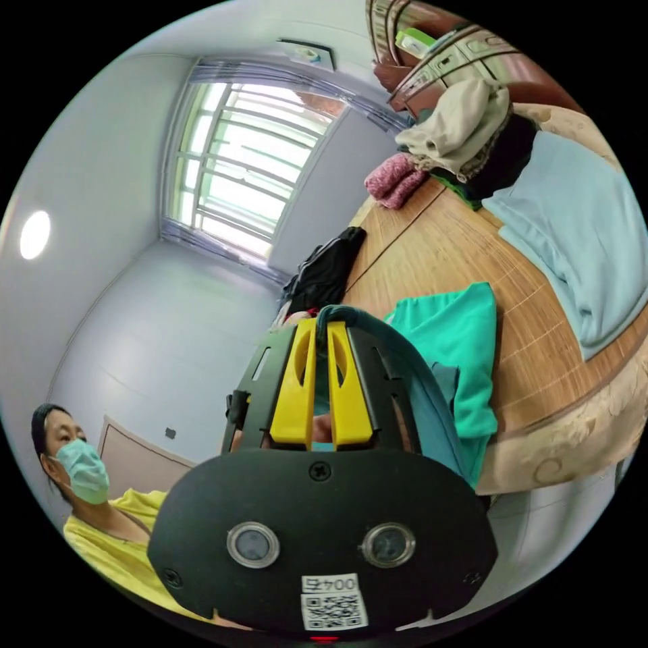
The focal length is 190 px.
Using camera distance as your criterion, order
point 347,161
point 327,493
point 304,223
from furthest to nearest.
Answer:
point 304,223, point 347,161, point 327,493

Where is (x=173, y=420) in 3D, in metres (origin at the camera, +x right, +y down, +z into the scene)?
(-2.115, 1.308, 1.942)

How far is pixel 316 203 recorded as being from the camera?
8.663 ft

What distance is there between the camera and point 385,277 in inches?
33.96

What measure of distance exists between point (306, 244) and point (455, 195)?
300.6 centimetres

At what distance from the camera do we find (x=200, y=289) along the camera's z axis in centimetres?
311.6

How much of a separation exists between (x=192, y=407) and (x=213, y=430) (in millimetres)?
460

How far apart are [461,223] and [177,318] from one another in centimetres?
370.1

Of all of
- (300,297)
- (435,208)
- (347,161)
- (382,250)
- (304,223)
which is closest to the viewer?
(435,208)

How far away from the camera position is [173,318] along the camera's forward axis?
8.537 feet

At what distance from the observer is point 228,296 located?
336.9 centimetres

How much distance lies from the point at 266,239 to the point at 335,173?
186.7cm

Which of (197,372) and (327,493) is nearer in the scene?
(327,493)

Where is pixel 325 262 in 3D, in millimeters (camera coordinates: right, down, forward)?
(15, -472, 1325)

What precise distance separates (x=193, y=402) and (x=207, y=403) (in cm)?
21.8

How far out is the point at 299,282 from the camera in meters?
1.431

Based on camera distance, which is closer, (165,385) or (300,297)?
(300,297)

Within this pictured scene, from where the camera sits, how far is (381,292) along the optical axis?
854 millimetres

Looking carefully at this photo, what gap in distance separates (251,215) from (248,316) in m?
1.999

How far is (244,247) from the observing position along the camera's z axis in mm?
3603

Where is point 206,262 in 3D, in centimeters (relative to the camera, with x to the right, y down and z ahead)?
(-249.3, -139.5, 343.4)

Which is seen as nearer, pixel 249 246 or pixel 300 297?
pixel 300 297

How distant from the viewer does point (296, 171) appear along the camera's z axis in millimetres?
2373
